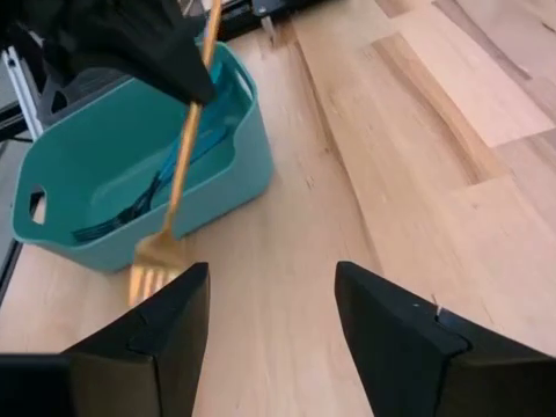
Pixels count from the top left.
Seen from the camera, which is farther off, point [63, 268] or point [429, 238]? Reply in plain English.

It would be point [63, 268].

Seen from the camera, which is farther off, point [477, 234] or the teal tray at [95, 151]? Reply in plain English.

It would be the teal tray at [95, 151].

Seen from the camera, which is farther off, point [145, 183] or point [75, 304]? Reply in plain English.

It would be point [145, 183].

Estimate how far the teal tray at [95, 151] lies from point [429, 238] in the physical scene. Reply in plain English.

They're about 0.300 meters apart.

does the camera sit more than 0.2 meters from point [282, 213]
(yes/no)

yes

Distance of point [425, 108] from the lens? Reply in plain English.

I'd say 0.308 meters.

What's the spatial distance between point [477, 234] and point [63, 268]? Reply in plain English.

Straight line: 0.334 meters.

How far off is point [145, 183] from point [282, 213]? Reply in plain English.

Around 0.151 meters, point to point.

